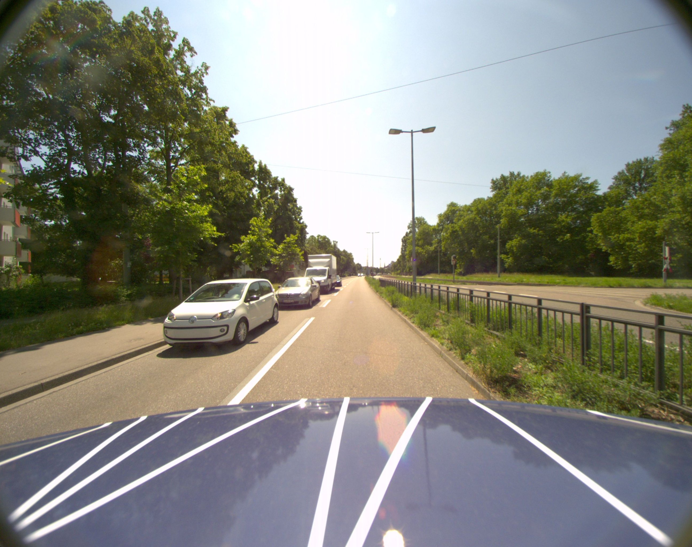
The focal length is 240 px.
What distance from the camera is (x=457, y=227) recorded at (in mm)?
66135

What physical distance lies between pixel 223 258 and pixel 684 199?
51.8m

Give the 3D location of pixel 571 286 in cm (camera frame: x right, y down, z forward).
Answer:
(2055, 95, 2225)

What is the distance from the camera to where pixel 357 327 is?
24.5 feet

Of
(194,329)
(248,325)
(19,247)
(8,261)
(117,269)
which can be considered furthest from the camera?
(8,261)

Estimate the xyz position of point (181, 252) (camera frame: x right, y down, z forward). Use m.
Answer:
(-7.51, -1.06, 10.99)

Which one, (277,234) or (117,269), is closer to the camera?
(117,269)

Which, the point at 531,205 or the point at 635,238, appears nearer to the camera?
the point at 635,238

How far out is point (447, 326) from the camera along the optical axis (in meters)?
6.31

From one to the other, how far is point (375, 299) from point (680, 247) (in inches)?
1569

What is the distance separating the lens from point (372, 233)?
42613 millimetres

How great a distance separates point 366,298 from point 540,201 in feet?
212

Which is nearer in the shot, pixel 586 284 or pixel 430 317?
pixel 430 317

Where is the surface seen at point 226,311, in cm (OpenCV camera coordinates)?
(-269, 78, 541)

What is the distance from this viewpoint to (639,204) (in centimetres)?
3381

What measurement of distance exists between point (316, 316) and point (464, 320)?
536cm

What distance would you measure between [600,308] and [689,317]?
2464 mm

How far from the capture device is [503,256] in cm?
5546

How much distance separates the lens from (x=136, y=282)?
15.2m

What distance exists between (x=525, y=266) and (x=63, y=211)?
2610 inches

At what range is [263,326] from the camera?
6.73 metres

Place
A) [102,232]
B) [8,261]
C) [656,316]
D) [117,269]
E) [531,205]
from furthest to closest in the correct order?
[531,205] > [8,261] > [117,269] > [102,232] > [656,316]

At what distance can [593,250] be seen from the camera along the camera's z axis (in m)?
53.4
